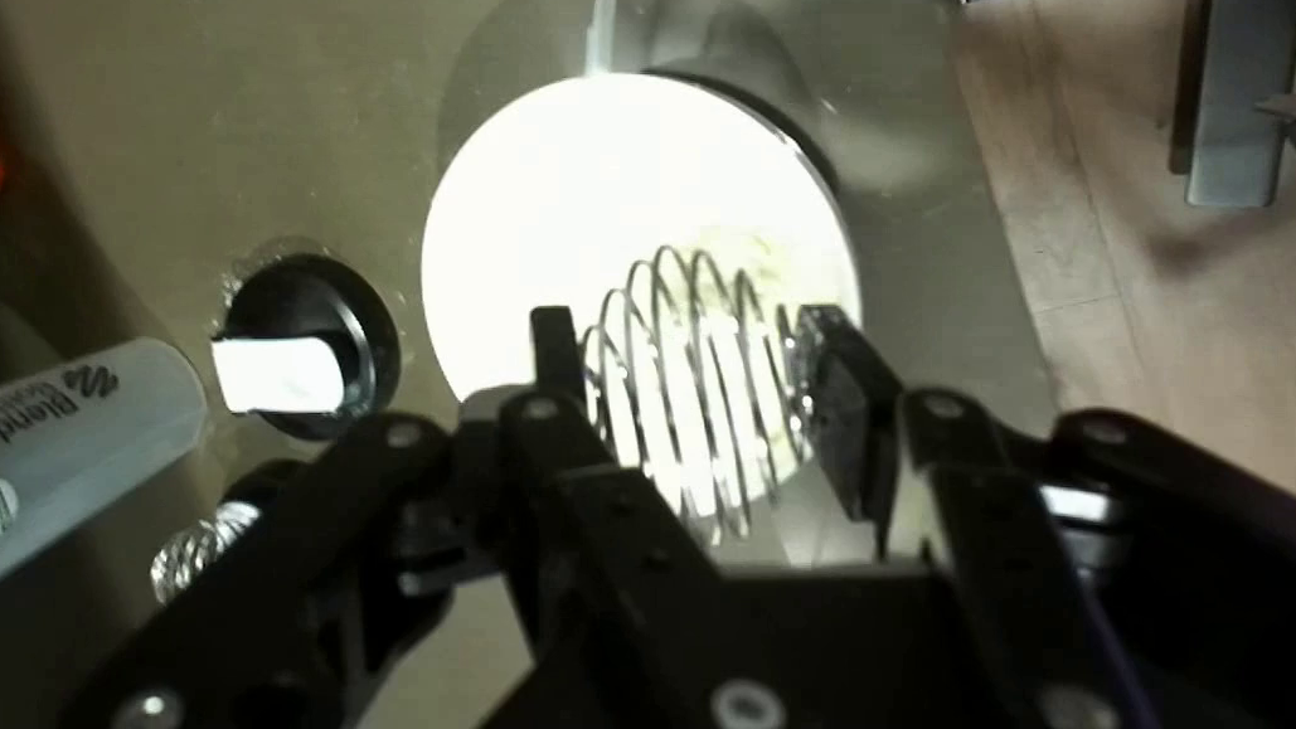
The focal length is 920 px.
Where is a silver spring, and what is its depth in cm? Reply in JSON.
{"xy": [695, 387], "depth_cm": 32.5}
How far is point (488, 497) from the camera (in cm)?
11.7
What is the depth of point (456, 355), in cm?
36.9
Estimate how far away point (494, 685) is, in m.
0.496
